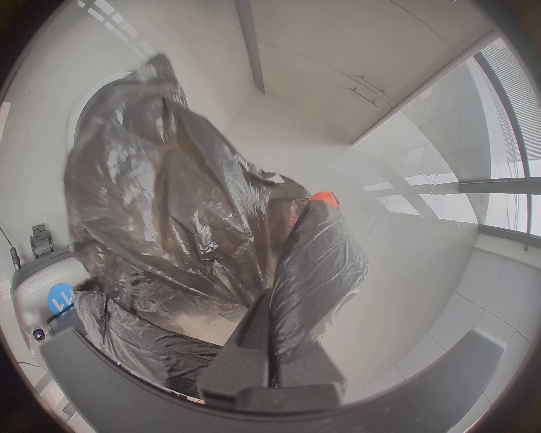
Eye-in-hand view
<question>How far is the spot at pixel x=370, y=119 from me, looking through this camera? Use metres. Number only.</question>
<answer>0.544</answer>
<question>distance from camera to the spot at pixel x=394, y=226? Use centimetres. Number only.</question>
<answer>83.9</answer>
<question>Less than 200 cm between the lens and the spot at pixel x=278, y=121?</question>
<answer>Yes.</answer>
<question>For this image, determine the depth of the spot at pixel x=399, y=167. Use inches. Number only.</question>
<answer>31.4</answer>
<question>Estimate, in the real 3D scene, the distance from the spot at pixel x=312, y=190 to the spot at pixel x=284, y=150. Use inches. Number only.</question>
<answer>11.7</answer>
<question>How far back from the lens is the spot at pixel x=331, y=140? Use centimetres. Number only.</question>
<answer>81.7</answer>
